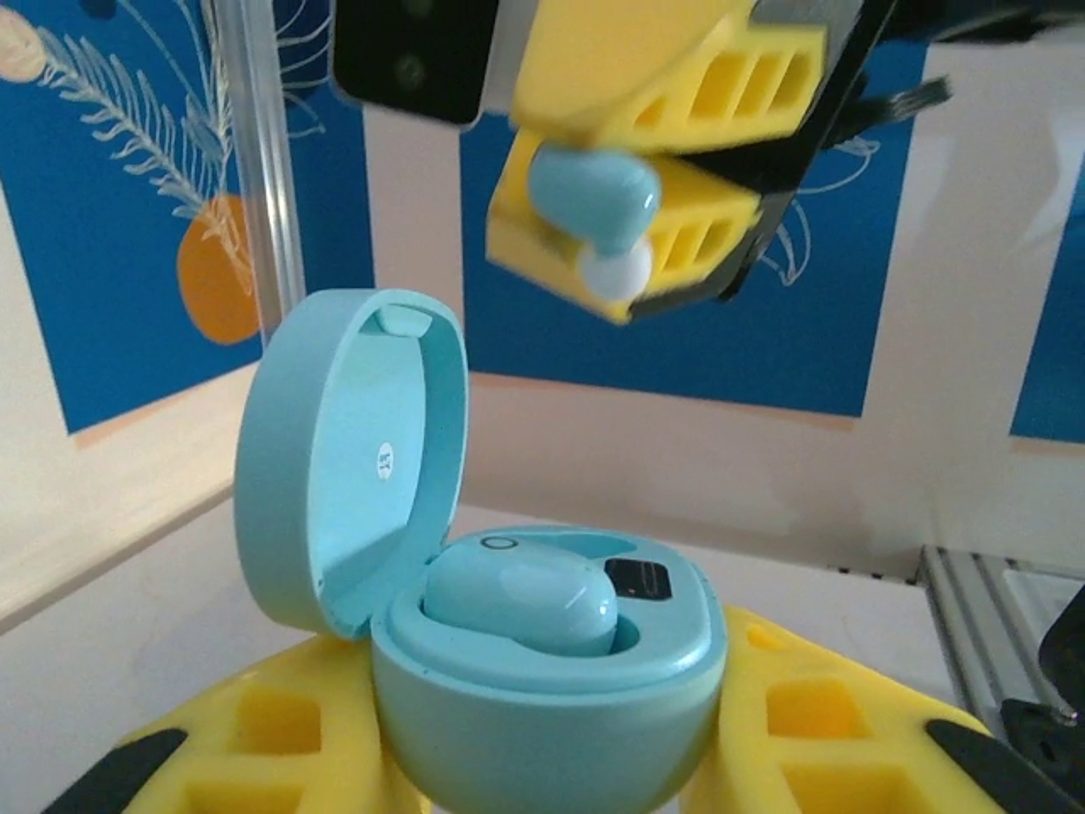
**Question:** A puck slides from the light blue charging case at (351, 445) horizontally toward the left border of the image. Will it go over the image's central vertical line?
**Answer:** no

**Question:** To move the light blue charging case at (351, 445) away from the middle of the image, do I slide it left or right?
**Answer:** left

